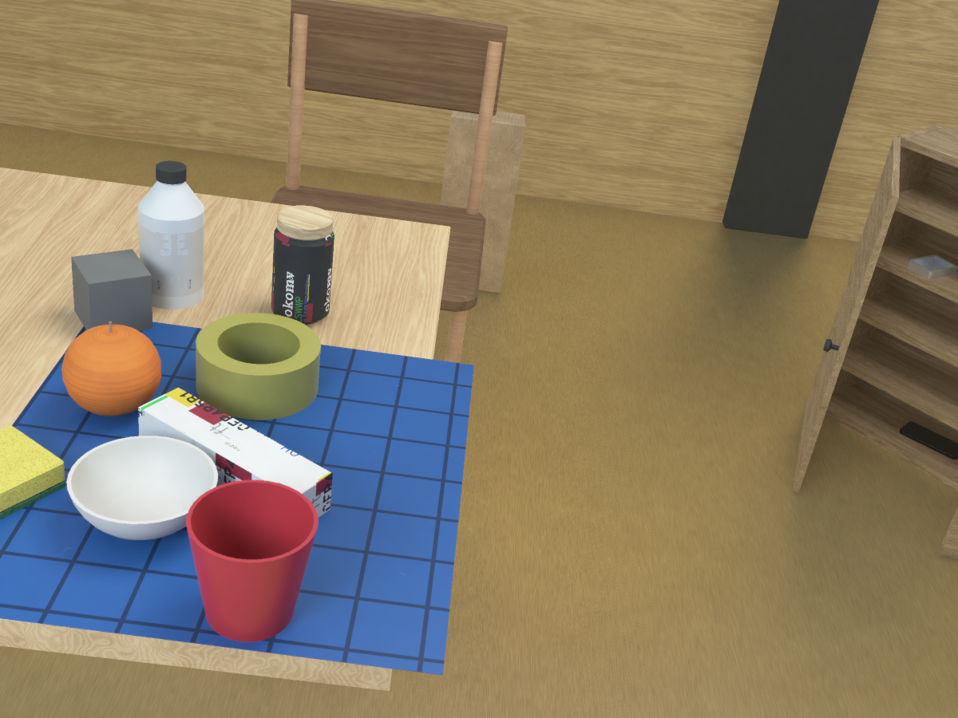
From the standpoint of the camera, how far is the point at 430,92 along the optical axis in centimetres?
226.9

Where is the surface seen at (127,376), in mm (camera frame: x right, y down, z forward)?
(-301, 15, 975)

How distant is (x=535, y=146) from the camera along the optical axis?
11.945 ft

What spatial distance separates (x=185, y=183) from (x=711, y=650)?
1317 mm

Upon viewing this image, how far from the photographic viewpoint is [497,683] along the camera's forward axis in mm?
1889

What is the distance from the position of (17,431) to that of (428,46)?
1.478 meters

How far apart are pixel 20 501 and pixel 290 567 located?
0.260m

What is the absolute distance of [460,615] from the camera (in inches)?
79.32

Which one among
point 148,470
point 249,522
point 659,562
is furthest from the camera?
point 659,562

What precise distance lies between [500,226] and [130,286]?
1941 mm

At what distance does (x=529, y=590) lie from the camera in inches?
82.41

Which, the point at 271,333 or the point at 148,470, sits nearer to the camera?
the point at 148,470

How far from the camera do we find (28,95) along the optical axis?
11.927 ft

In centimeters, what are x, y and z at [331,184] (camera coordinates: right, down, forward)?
(-46.5, -55.0, 359.7)

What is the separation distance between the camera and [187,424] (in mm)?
954

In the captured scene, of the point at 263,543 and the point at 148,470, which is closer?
the point at 263,543

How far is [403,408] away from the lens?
1.086 m

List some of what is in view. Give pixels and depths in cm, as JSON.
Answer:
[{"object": "cup", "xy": [251, 533], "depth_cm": 83.9}]
